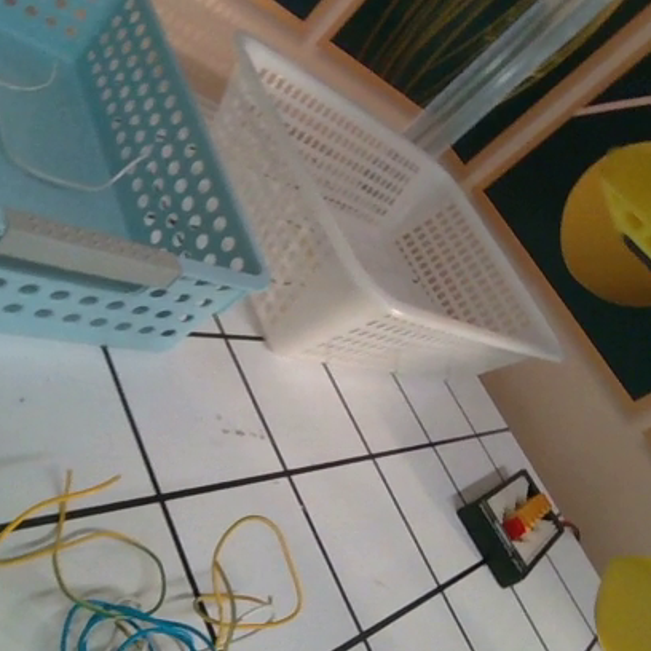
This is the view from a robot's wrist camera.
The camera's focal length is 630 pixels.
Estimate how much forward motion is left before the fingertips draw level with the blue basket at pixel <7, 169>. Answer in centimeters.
29.9 cm
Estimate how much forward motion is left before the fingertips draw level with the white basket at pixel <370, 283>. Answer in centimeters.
27.0 cm
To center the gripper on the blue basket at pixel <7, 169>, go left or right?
left
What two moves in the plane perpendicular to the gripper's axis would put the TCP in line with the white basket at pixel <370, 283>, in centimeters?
right: 5.1 cm and down: 4.9 cm
